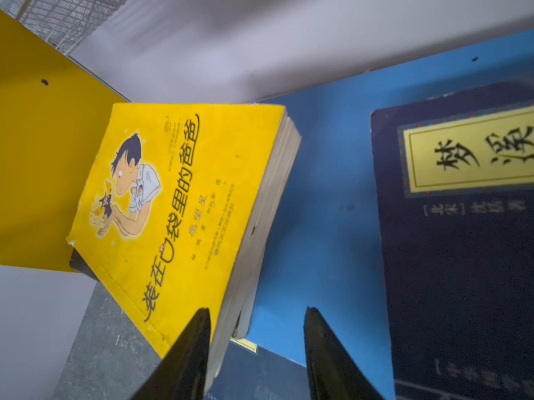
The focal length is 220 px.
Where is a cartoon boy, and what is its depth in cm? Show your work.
Location: (136, 175)
Edges: (124, 235), (141, 145)
Apparent size = √((141 - 124)² + (235 - 145)²) = 92 px
Actual size ≈ 7.0 cm
Distance from the camera = focal length × actual size / apparent size = 220 × 7.0 / 92 = 16.7 cm
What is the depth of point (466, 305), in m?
0.089
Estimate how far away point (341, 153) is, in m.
0.164
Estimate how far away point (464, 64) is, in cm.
14.0
